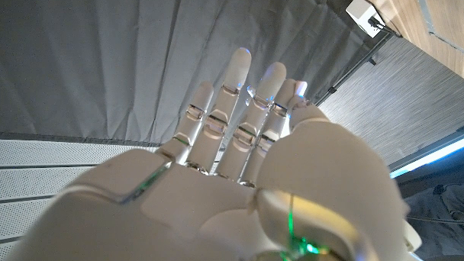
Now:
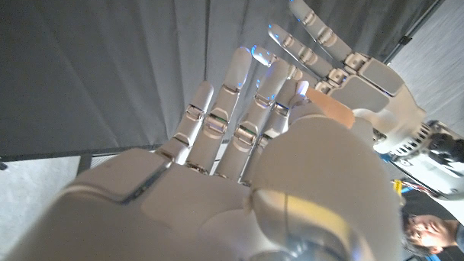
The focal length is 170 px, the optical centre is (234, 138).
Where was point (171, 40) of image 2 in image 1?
[129, 33]
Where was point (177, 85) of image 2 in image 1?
[129, 80]
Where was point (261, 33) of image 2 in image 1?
[224, 53]
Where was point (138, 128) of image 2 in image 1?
[70, 117]
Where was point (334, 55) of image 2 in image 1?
hidden
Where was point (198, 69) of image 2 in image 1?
[156, 70]
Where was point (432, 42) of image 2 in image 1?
[351, 94]
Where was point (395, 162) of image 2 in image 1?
hidden
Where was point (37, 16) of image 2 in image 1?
out of view
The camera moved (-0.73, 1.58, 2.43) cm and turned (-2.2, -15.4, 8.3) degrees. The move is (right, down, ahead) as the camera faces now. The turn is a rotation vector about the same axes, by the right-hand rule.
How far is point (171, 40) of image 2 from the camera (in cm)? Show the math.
Same point in image 1: (129, 33)
Lens distortion: small, but non-square pixels can throw off triangulation
Estimated depth ≈ 48.7 cm
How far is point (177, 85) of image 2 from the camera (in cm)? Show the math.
Same point in image 1: (129, 80)
Lens distortion: small
Without the rotation = (129, 80) rotated by (2.2, 15.4, -8.3) degrees = (177, 91)
Disparity in y = 91 - 85 = 6 px, too small to triangulate
Estimated depth ≈ 59.5 cm
